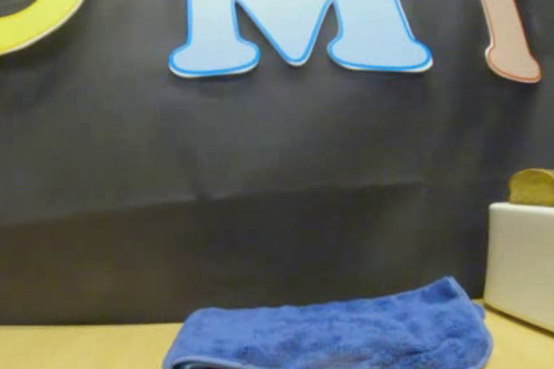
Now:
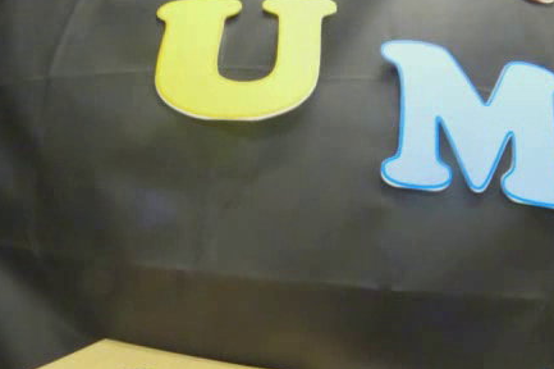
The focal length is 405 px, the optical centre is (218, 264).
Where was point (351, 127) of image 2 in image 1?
[135, 31]
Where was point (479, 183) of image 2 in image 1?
[297, 55]
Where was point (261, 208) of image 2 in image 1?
[41, 140]
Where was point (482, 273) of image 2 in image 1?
[328, 160]
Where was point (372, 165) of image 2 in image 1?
[162, 62]
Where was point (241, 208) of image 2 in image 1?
[21, 146]
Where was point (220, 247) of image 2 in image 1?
[8, 195]
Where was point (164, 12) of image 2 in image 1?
out of view
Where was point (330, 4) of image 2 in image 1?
out of view
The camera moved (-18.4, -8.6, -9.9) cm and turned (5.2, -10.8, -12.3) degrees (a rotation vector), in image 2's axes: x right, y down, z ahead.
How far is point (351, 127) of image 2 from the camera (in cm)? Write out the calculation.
In image 1: (135, 31)
Lens distortion: too large to triangulate
Depth ≈ 65.0 cm
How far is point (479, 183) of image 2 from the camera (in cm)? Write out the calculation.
In image 1: (297, 55)
Lens distortion: too large to triangulate
Depth ≈ 58.6 cm
